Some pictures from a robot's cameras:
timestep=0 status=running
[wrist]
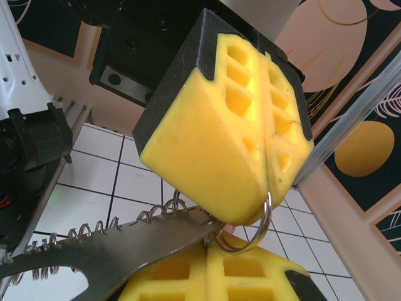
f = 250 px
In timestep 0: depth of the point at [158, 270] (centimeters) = 7.1
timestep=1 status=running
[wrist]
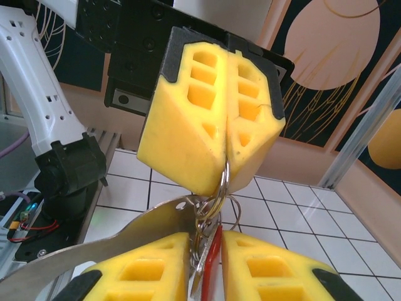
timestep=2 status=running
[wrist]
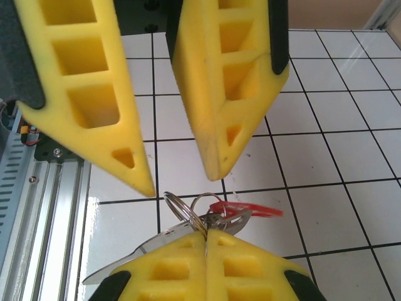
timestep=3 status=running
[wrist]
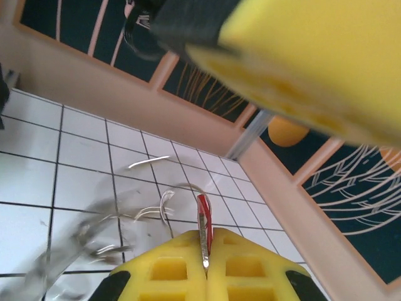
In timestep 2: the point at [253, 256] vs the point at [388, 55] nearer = point at [253, 256]
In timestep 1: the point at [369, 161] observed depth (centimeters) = 76.4
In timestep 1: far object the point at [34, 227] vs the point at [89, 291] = point at [34, 227]
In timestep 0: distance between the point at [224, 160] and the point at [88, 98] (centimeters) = 66.3
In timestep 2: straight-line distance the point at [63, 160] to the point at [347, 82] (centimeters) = 57.0
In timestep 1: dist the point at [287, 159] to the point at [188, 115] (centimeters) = 78.9
